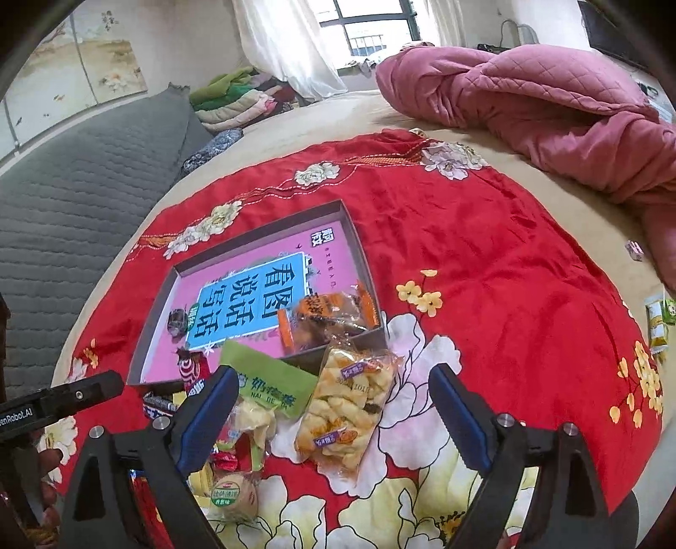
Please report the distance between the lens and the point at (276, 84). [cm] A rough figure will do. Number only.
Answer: 176
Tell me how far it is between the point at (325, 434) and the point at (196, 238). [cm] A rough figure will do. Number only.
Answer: 47
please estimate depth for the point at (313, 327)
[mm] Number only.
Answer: 205
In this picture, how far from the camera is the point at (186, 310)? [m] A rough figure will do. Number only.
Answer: 0.33
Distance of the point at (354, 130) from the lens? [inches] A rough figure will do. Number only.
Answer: 27
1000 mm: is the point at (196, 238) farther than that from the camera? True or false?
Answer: false
